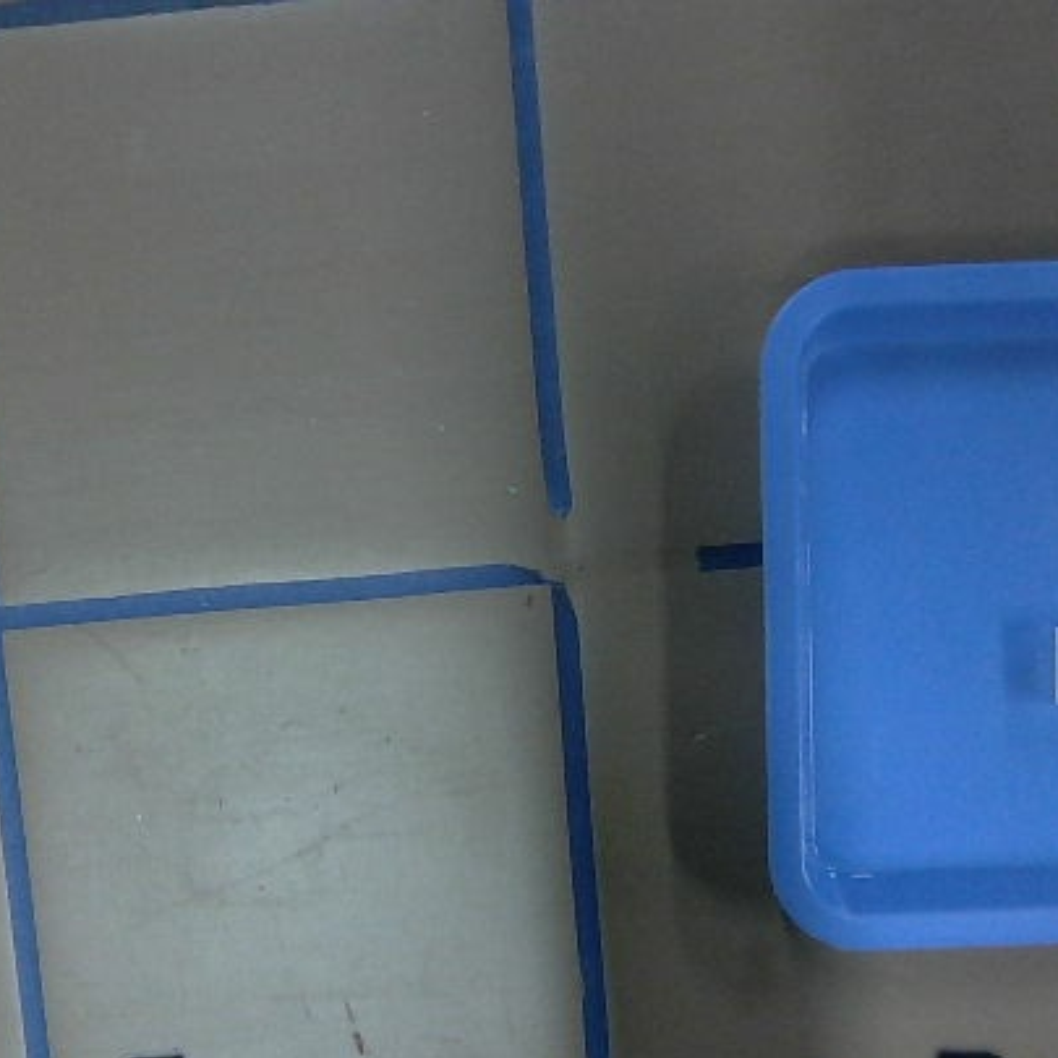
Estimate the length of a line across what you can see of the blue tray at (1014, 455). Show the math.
Real size ≈ 26.5 cm
Edge pixels: (1030, 265), (1041, 942)
Size in the image = √((1041 − 1030)² + (942 − 265)²) = 677 px
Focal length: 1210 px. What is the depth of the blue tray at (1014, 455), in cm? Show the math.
Distance = focal length × real size ÷ size in the image = 1210 × 26.5 ÷ 677 = 47.4 cm
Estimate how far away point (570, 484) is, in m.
0.498
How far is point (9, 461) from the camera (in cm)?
50.1
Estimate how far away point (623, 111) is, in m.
0.486
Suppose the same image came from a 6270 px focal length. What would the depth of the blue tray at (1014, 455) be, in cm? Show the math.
Distance = focal length × real size ÷ size in the image = 6270 × 26.5 ÷ 677 = 245.4 cm
